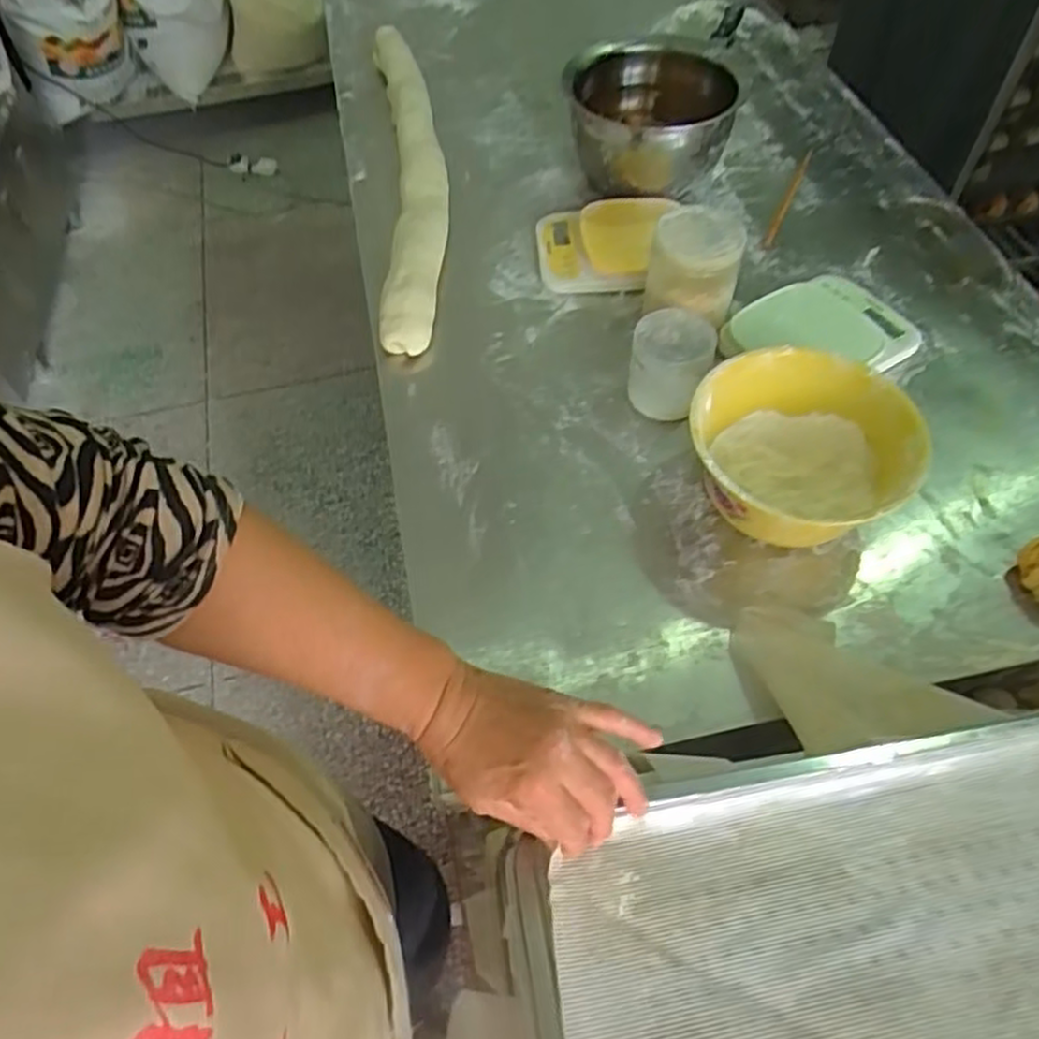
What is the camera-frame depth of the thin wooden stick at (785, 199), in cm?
100.8
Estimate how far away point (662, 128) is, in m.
0.948
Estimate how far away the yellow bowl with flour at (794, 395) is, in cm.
70.7
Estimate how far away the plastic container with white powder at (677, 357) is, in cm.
78.4
